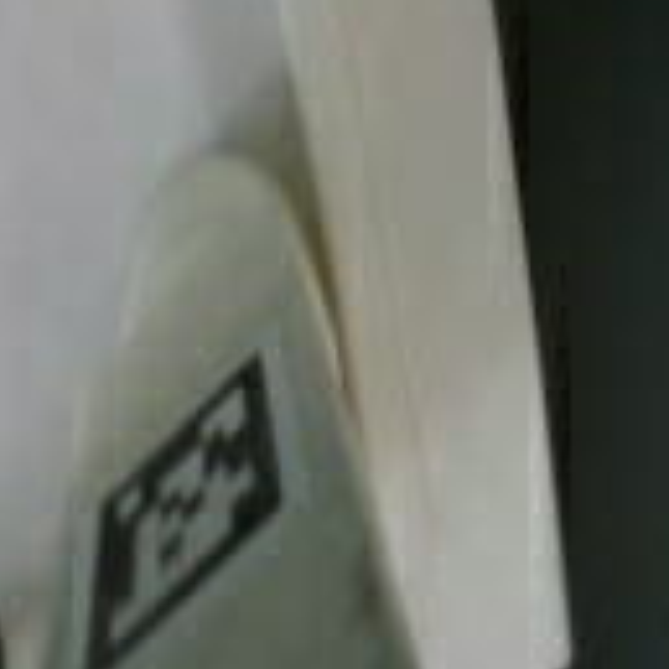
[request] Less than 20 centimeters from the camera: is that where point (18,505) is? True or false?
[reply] true
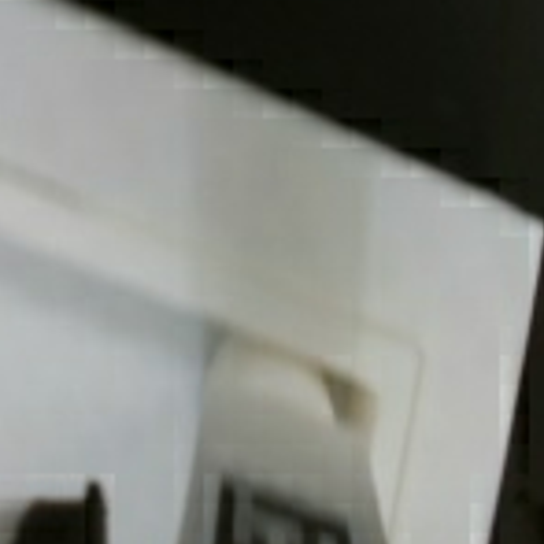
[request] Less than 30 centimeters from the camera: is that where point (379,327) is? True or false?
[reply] true
